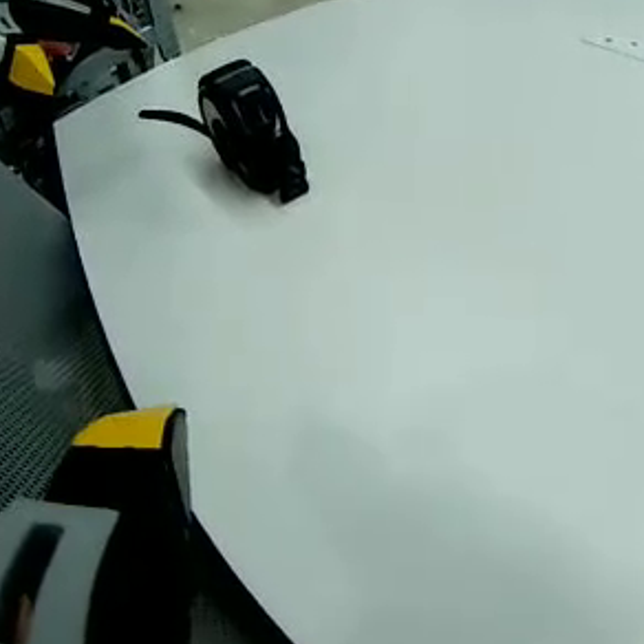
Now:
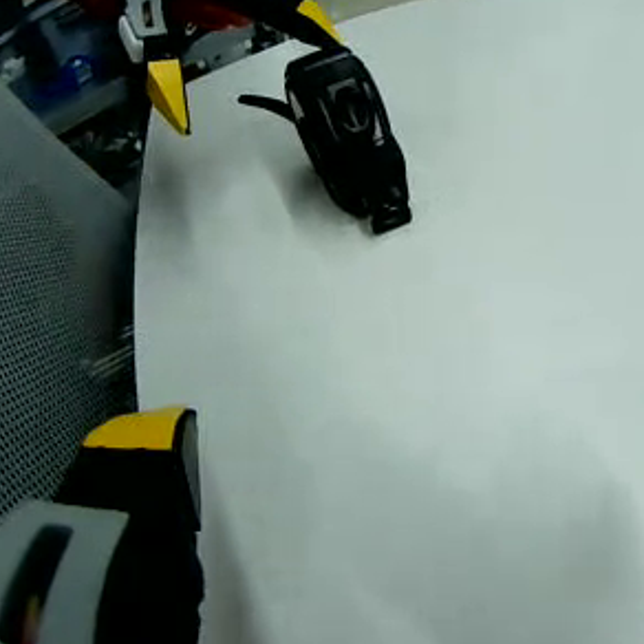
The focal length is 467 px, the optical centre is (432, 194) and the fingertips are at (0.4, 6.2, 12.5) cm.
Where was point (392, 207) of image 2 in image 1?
[294, 182]
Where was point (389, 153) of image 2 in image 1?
[286, 141]
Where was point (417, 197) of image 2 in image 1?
[313, 174]
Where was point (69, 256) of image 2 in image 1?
[22, 256]
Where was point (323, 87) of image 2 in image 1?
[235, 93]
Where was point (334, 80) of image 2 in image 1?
[242, 87]
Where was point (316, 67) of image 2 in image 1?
[227, 78]
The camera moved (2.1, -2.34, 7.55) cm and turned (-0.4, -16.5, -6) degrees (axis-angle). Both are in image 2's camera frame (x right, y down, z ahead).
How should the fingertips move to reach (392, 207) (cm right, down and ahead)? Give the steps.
Same point in image 1: (294, 182)
Lens distortion: too large to triangulate
Depth ≈ 25.6 cm
Right of the camera = (x - centre x) · depth / focal length = (392 - 432) · 25.6 / 467 = -2.2 cm
Down from the camera = (y - centre y) · depth / focal length = (207 - 194) · 25.6 / 467 = 0.7 cm
Offset = (right, down, depth) - fingertips = (-2.2, 0.7, 25.6) - (0.4, 6.2, 12.5) = (-2.6, -5.5, 13.1) cm
Between the fingers? no
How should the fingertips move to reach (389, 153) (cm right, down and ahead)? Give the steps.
Same point in image 1: (286, 141)
Lens distortion: too large to triangulate
Depth ≈ 25.7 cm
Right of the camera = (x - centre x) · depth / focal length = (389 - 432) · 25.7 / 467 = -2.4 cm
Down from the camera = (y - centre y) · depth / focal length = (153 - 194) · 25.7 / 467 = -2.3 cm
Offset = (right, down, depth) - fingertips = (-2.4, -2.3, 25.7) - (0.4, 6.2, 12.5) = (-2.8, -8.5, 13.2) cm
Between the fingers? no
